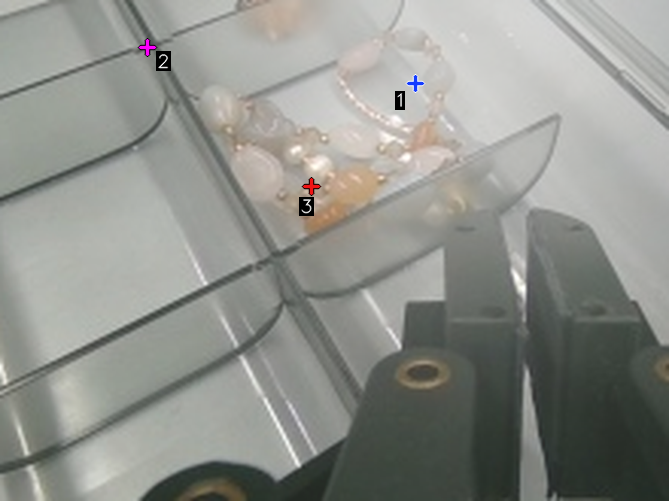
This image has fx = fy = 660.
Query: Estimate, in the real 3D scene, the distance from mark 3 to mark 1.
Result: 4.3 centimeters
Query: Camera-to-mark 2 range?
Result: 14.2 centimeters
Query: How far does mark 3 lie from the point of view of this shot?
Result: 13.8 centimeters
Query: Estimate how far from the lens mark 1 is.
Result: 16.0 centimeters
